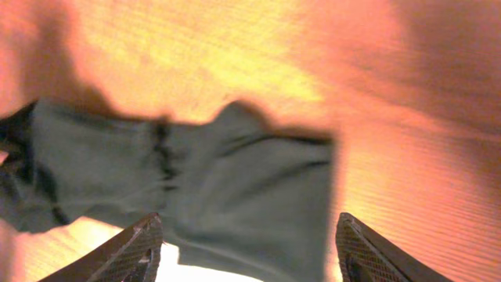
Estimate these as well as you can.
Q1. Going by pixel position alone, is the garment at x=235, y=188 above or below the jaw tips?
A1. Above

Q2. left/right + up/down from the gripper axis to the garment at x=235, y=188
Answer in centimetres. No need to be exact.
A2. Left by 2cm, down by 10cm

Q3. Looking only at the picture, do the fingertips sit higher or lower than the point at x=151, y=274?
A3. Higher

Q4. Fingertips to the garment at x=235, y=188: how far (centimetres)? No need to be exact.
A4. Roughly 21cm

